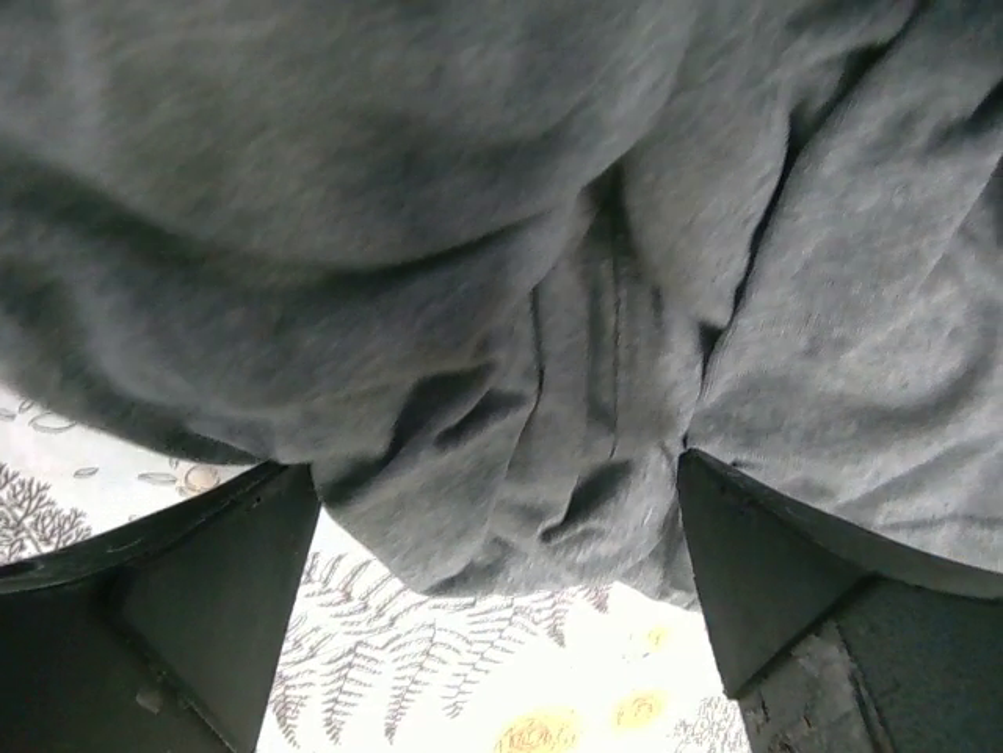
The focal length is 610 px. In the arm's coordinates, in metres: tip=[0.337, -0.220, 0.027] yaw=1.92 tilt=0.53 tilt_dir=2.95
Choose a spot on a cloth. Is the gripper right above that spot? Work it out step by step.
Cloth: pixel (475, 258)
Spot straight below the gripper: (496, 461)
Error right in the picture ≈ -0.011 m
Error up in the picture ≈ 0.056 m
Picture right, in the arm's axes = (cos(yaw), sin(yaw)) = (cos(1.92), sin(1.92)) = (-0.342, 0.940)
Picture up, in the arm's axes = (-sin(yaw), cos(yaw)) = (-0.940, -0.342)
Move = error right · picture right + error up · picture up = -0.011 · (-0.342, 0.940) + 0.056 · (-0.940, -0.342) = (-0.049, -0.029) m
Goal = tip + move = (0.337, -0.220) + (-0.049, -0.029) = (0.288, -0.249) m
Distance to move = √((-0.049)² + (-0.029)²) = 0.057 m
Lined up (within 0.02 m)? 0.057 ≥ 0.02, so no
